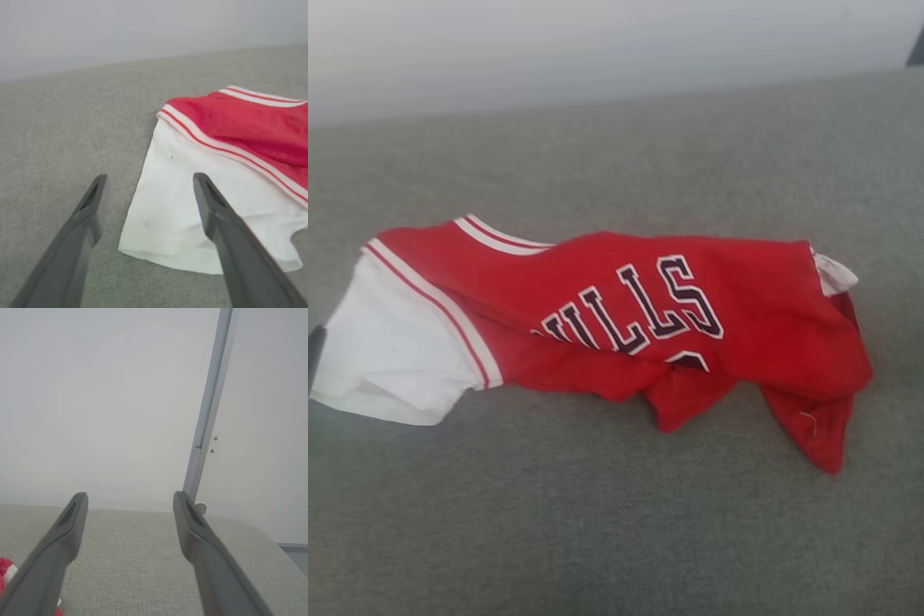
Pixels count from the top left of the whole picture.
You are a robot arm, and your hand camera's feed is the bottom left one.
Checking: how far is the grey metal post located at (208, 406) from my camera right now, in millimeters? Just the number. 565
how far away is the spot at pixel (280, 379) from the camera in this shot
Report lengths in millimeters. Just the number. 601
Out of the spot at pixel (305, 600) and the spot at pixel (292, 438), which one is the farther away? spot at pixel (292, 438)
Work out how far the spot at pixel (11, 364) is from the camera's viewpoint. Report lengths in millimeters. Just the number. 429
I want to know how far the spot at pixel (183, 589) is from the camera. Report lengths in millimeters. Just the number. 295
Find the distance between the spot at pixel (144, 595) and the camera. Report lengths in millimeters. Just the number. 273
